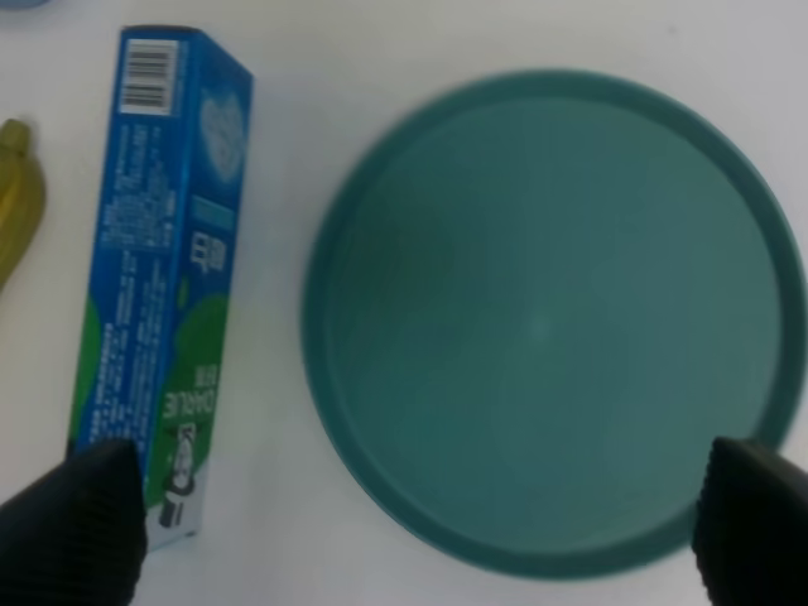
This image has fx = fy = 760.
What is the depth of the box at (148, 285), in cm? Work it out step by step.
Physical size: about 6.7 cm
Endpoints: (90, 278), (229, 296)
Size in pixels = sqrt((229 - 90)^2 + (296 - 278)^2) = 140 px
Distance = focal length * physical size / size in pixels = 760 * 6.7 / 140 = 36.4 cm
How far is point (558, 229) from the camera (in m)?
0.36
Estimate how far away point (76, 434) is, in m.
0.35
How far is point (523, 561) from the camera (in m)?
0.35
